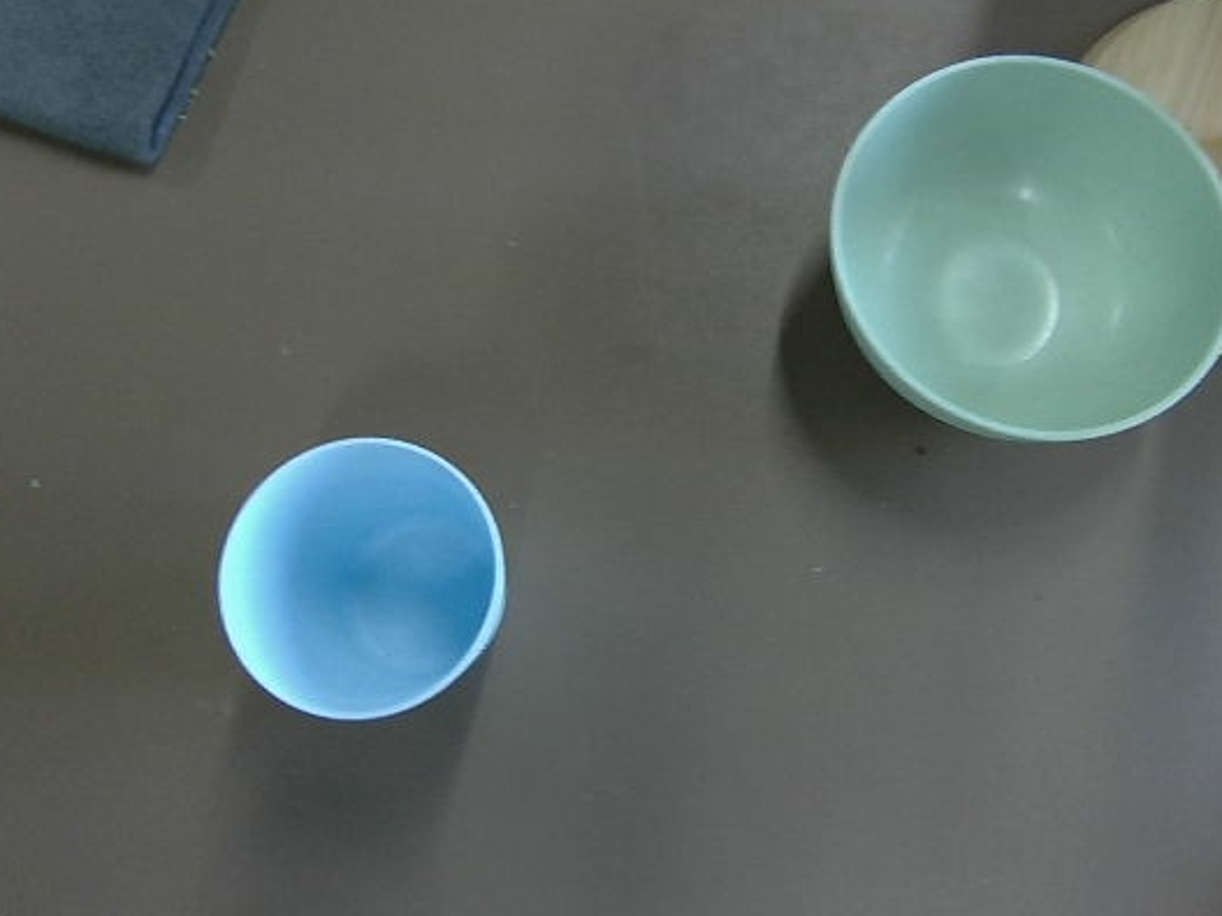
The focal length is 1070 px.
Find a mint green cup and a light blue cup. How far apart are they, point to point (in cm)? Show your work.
Mint green cup: pixel (1039, 253), depth ≈ 39.8 cm
Light blue cup: pixel (360, 566), depth ≈ 37.3 cm
Difference across the image ≈ 27.0 cm
Depth difference = 39.8 - 37.3 = 2.5 cm
Straight-line distance = √(difference across the image² + depth difference²) = √(27.0² + 2.5²) = 27.1 cm
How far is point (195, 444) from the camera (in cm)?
38.6
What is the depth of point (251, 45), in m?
0.422
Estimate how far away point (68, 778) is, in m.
0.358
